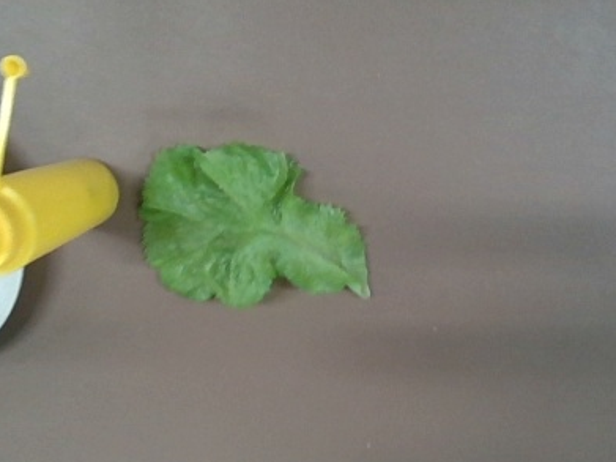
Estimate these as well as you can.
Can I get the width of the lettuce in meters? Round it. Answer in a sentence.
The lettuce measures 0.14m across.

